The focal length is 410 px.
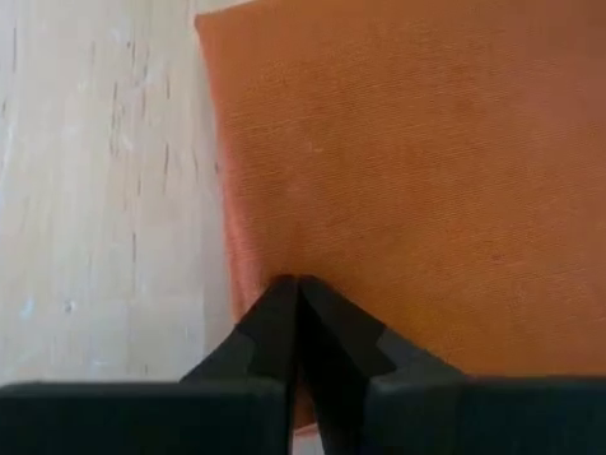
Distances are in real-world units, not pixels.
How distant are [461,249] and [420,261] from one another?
0.012 meters

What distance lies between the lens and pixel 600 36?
12.7 centimetres

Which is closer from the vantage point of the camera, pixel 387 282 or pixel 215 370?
pixel 215 370

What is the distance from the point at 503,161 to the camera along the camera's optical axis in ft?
0.393

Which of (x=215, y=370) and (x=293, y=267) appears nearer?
(x=215, y=370)

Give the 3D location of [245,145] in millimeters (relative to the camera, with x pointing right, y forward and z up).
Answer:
(-16, 114, 23)

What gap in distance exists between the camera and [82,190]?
0.386 feet

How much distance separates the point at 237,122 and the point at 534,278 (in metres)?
0.090

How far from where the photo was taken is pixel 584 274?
117 mm

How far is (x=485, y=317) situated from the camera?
0.370 ft

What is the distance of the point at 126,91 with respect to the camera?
124 mm

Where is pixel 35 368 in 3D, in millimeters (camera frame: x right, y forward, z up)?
(-76, 109, -40)

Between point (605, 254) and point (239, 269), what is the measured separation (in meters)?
0.097

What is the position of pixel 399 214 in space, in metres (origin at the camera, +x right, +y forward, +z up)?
(0.025, 0.115, 0.003)

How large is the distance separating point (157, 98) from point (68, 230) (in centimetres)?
4.8

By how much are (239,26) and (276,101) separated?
2.6cm

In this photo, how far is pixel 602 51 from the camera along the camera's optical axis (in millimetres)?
126

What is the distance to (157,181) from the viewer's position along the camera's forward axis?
0.120 metres

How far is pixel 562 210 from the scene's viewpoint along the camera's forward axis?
0.390 ft

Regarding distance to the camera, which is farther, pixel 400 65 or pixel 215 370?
pixel 400 65

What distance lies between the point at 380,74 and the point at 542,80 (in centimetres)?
4.6
